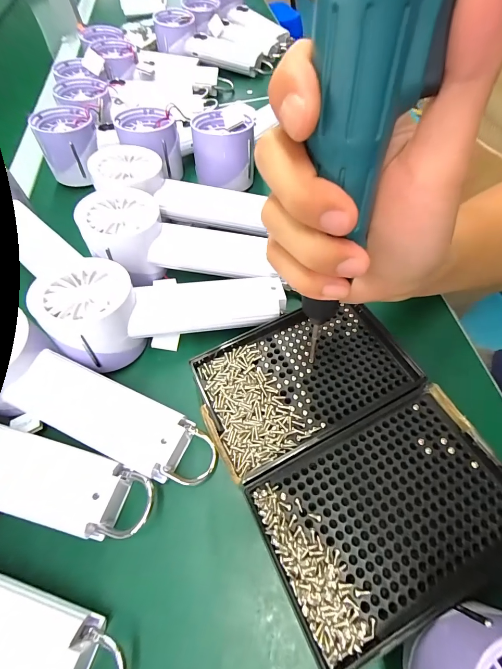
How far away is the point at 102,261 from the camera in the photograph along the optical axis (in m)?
0.223

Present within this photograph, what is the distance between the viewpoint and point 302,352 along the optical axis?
0.732 feet

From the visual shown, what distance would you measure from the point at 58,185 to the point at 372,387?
412mm

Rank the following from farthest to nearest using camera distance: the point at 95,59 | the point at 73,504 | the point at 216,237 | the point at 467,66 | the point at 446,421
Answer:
1. the point at 95,59
2. the point at 216,237
3. the point at 446,421
4. the point at 73,504
5. the point at 467,66

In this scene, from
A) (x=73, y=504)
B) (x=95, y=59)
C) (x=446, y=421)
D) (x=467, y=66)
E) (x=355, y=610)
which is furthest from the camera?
(x=95, y=59)

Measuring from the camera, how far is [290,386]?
0.211 metres

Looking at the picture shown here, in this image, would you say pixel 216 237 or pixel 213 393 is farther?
pixel 216 237

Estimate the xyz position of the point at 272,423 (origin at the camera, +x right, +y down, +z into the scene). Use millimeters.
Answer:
(14, 57, 196)

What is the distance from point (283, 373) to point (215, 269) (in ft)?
0.353

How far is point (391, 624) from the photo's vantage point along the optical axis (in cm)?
14.6

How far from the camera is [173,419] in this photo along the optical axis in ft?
0.639

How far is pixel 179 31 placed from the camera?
0.453m

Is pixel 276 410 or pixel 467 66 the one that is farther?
pixel 276 410

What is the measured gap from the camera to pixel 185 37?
0.459m

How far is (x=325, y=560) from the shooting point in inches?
6.31

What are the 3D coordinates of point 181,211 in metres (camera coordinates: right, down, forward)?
(-0.066, -0.116, 0.286)

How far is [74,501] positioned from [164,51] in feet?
2.030

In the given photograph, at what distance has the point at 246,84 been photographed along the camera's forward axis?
46.9 centimetres

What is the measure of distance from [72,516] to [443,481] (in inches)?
8.36

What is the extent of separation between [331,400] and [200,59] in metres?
0.560

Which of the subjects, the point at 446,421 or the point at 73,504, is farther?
the point at 446,421

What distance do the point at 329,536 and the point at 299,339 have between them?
124 millimetres

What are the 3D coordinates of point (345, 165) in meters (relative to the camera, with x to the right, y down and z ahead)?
(0.036, -0.064, 0.115)
